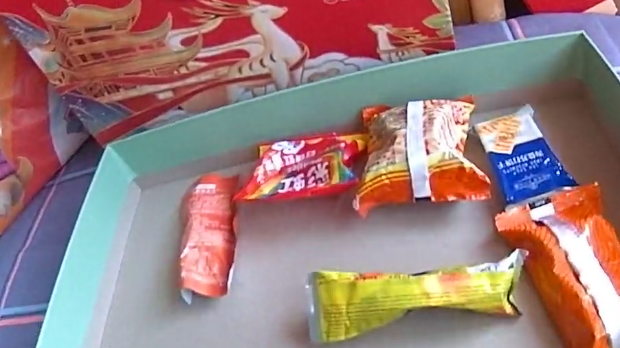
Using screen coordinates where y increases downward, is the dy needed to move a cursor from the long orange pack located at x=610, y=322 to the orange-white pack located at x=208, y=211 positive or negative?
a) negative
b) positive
a

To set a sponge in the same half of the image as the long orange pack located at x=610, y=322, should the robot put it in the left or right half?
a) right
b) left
a

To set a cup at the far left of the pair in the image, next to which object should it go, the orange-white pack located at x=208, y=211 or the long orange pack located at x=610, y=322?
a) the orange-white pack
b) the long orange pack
a

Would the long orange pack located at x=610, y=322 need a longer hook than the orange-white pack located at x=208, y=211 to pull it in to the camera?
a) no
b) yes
a

